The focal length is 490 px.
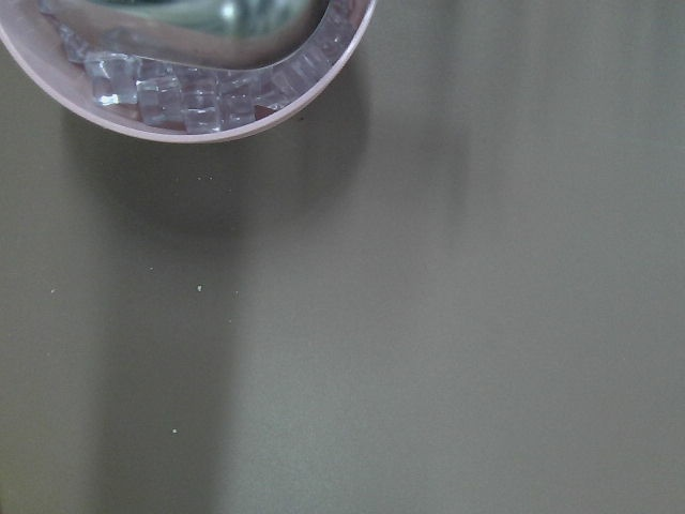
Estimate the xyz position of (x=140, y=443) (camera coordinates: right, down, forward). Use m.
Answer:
(-0.137, 0.127, 0.334)

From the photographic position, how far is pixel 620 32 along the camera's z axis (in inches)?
13.52

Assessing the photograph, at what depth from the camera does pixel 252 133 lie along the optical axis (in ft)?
0.822

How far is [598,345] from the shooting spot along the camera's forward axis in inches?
13.59

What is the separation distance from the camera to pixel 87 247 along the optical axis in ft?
1.085

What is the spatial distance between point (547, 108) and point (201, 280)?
26.5 cm

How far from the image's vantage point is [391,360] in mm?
340

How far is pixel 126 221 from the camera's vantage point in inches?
13.06

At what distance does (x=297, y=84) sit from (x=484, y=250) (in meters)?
0.168

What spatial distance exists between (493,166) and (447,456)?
0.203 metres

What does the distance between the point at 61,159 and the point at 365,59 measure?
0.704 feet

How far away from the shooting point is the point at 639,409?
34.7 centimetres

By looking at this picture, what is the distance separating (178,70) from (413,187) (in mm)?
164

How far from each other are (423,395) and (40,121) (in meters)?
0.317

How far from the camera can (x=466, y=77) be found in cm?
34.0

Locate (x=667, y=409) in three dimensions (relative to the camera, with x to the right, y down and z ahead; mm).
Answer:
(228, 109, 348)

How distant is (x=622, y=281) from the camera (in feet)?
1.133

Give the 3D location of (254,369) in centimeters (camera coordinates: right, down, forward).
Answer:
(-6.1, 7.8, 33.6)
